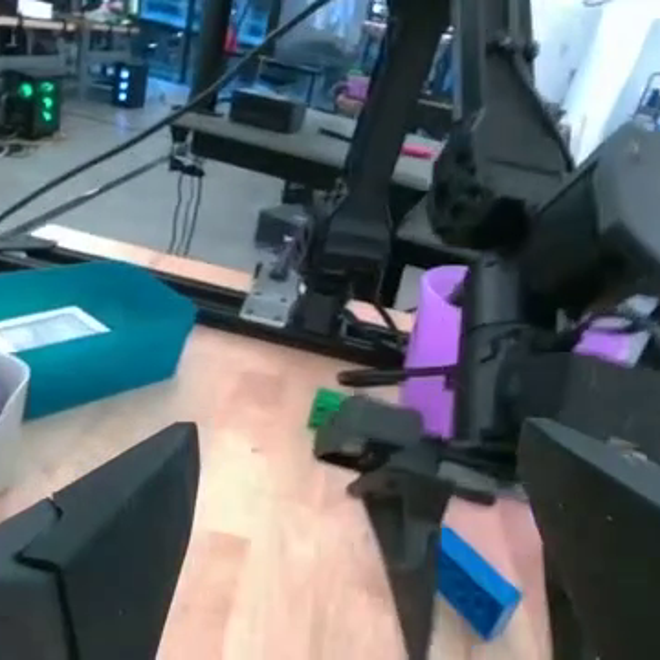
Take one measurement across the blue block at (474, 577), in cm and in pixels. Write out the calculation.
Actual size ≈ 3.4 cm
Edges: (451, 603), (487, 563)
Size in the image = √((487 − 451)² + (603 − 563)²) = 54 px
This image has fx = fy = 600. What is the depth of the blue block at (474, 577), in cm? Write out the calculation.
Depth = focal length × actual size ÷ size in the image = 600 × 3.4 ÷ 54 = 37.8 cm
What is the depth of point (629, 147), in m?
0.252
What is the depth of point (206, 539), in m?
0.382
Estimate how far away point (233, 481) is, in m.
0.437
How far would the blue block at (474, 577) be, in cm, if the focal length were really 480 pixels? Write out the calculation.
Depth = focal length × actual size ÷ size in the image = 480 × 3.4 ÷ 54 = 30.2 cm
